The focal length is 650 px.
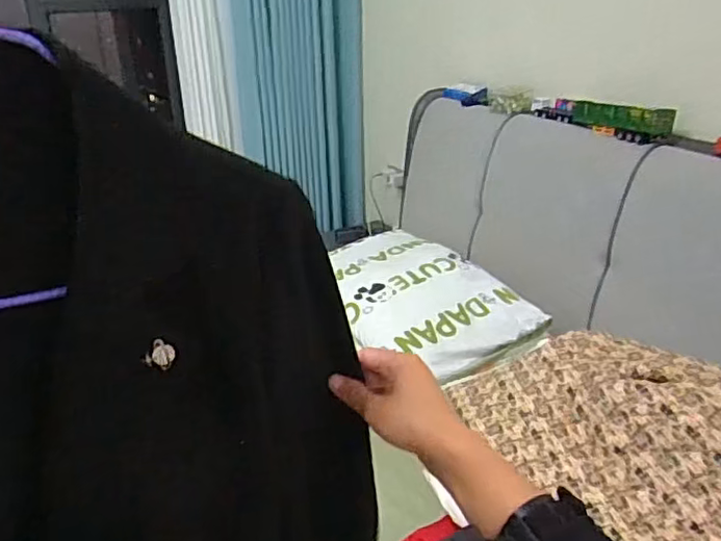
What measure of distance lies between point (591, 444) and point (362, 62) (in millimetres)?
2088

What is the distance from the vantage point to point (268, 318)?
429mm

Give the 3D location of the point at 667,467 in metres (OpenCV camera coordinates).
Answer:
(0.353, 0.227, 0.742)

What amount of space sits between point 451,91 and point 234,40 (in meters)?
0.885

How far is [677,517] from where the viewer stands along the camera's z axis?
28.04 inches

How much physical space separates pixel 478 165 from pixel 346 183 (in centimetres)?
90.6

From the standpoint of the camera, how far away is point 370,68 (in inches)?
101.55

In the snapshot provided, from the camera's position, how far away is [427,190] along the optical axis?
2073 mm

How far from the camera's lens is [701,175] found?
1435 mm

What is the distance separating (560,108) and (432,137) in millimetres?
449

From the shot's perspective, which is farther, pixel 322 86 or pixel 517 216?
pixel 322 86

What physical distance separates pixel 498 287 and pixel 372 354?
1.083m

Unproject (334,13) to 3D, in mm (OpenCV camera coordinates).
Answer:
(-100, -989, 2479)

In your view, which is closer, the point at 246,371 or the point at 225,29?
the point at 246,371

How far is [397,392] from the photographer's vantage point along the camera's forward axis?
0.462 m

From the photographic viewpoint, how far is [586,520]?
38.8cm

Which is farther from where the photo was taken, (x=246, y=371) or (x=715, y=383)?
(x=715, y=383)

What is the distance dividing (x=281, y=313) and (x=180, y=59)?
7.657 ft

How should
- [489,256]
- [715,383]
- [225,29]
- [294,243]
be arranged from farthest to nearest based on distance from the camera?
[225,29] > [489,256] > [715,383] > [294,243]

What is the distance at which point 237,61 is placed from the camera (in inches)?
94.96

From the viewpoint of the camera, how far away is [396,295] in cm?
152.3

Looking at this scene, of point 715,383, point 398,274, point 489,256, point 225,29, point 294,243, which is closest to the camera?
point 294,243

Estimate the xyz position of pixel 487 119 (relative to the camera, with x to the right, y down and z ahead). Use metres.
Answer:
(0.363, -0.432, 1.844)
